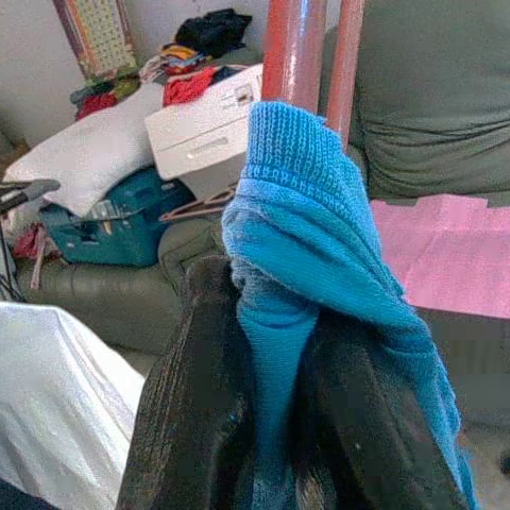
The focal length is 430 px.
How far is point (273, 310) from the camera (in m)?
0.065
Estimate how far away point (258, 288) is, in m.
0.066
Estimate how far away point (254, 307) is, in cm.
6.6
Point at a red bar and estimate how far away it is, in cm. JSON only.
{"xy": [295, 23], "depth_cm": 7.6}
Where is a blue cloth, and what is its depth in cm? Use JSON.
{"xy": [300, 234], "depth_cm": 6.4}
